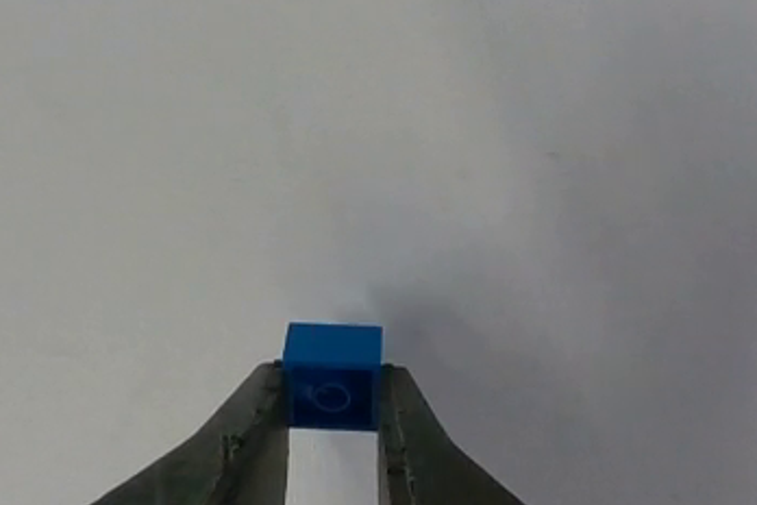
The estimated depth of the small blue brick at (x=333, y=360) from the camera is 13.7 cm.
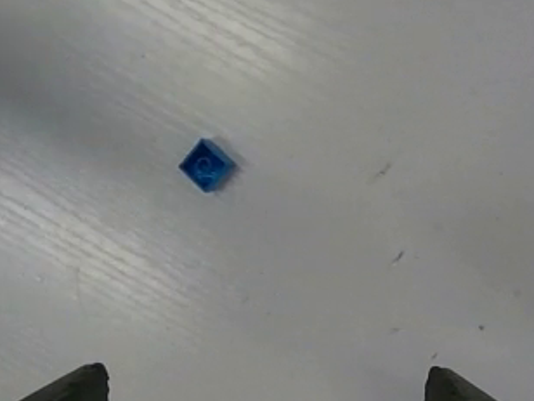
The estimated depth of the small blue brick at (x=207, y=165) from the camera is 28.2 cm.
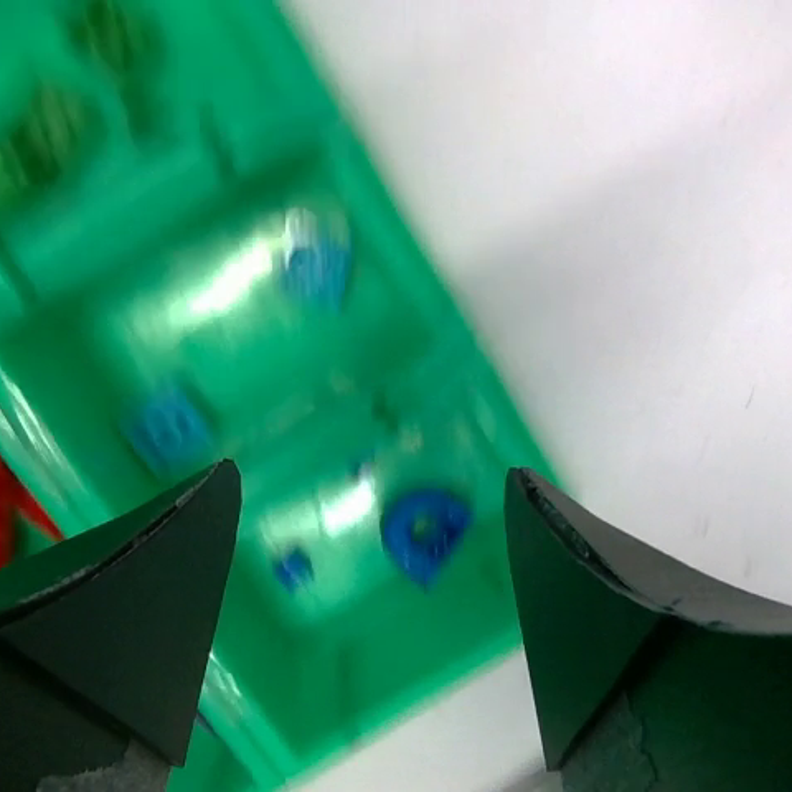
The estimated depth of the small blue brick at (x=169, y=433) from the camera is 30.6 cm.
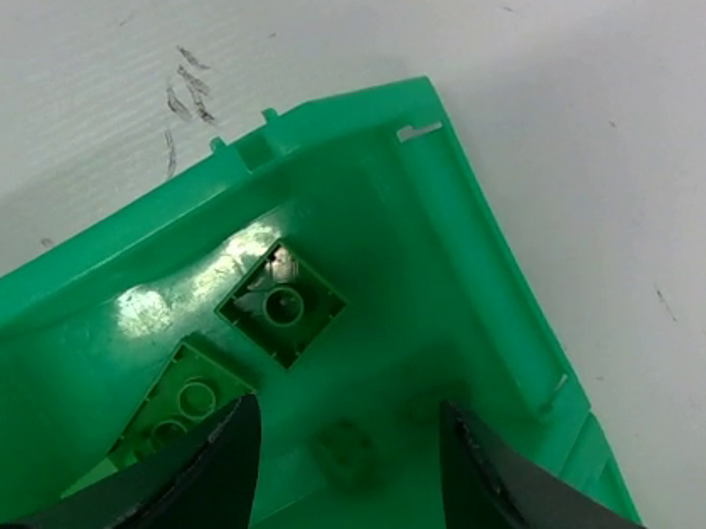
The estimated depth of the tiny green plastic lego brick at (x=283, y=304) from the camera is 21.7 cm.
